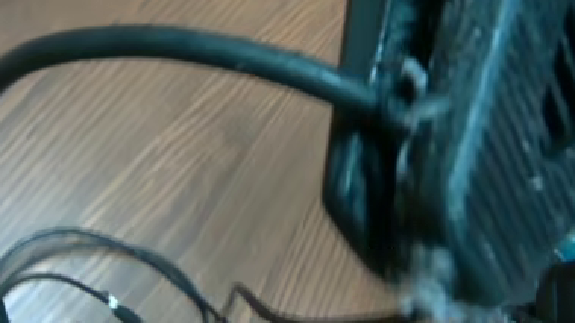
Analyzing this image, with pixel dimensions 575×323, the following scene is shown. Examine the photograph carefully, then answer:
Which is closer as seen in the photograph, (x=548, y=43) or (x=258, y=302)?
(x=548, y=43)

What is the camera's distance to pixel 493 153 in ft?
0.158

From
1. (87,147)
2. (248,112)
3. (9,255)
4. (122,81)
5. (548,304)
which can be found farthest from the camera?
(248,112)

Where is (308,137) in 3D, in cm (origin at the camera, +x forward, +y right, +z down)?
(55.8, 2.3, -2.7)

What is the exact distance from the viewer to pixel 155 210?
44.4cm

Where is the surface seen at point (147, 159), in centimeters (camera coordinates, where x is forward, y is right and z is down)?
(46.3, -13.3, -0.1)

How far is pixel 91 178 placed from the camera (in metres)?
0.432

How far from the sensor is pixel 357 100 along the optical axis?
0.177ft

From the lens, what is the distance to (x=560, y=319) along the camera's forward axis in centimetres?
39.2

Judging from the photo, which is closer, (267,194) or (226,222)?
(226,222)

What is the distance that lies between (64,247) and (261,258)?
0.576ft

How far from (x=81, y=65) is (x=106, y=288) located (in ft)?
0.733

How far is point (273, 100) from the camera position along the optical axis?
1.839ft

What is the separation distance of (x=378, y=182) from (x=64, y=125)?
1.467 ft

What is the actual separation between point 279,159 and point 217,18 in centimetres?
19.2

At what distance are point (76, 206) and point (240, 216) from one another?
0.493 feet

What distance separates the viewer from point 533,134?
5.2 cm

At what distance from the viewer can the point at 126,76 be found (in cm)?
49.5

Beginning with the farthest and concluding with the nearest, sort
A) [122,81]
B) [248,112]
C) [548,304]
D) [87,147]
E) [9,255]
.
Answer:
[248,112] → [122,81] → [87,147] → [548,304] → [9,255]

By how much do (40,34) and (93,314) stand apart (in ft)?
0.921

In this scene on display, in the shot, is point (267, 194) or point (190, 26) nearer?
point (267, 194)

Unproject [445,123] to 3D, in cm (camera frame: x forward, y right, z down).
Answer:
(4.7, 1.5, -0.4)

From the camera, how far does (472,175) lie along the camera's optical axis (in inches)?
1.84
